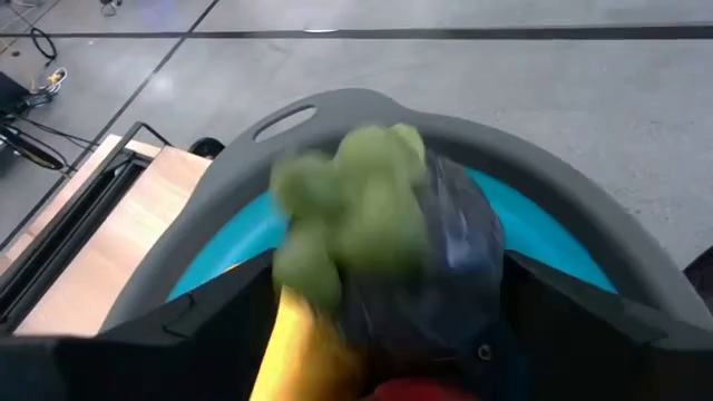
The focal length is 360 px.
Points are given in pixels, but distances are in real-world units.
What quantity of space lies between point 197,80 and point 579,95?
83.67 inches

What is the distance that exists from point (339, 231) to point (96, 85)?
142.09 inches

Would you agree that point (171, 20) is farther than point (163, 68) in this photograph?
Yes

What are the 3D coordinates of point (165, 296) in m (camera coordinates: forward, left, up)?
(0.158, 0.084, -0.041)

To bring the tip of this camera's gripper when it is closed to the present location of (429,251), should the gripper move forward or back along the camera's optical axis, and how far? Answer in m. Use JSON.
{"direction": "back", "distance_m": 0.022}

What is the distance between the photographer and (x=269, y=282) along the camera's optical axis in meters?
0.093

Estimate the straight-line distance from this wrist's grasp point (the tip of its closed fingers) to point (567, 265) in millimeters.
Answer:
56

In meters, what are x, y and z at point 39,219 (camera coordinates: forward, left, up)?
(0.639, 0.565, -0.029)

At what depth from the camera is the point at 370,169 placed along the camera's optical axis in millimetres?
90

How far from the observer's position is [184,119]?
2130mm

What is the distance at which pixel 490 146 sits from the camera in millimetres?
120

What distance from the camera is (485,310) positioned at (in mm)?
91

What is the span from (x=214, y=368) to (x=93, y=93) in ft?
11.575

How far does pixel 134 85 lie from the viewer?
8.566ft

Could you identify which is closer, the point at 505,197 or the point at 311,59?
the point at 505,197

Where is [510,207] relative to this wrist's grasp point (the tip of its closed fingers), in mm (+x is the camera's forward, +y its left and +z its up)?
(16, -43, 17)

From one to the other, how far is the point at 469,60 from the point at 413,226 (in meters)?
1.652

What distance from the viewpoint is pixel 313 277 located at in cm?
8.7

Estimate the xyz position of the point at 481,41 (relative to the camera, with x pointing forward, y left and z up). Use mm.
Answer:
(1577, -549, 710)

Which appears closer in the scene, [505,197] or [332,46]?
[505,197]

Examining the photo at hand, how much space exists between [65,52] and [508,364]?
4.751 metres

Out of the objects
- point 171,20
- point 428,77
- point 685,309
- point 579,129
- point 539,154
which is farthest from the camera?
point 171,20

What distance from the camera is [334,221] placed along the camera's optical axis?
89mm

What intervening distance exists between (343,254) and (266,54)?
232.9 cm

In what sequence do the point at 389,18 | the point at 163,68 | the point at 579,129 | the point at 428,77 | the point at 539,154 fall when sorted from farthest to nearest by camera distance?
the point at 163,68
the point at 389,18
the point at 428,77
the point at 579,129
the point at 539,154

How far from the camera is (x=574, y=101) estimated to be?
1254 mm

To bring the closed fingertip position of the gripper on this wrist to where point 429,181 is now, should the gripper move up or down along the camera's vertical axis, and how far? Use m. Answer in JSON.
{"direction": "up", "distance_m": 0.024}
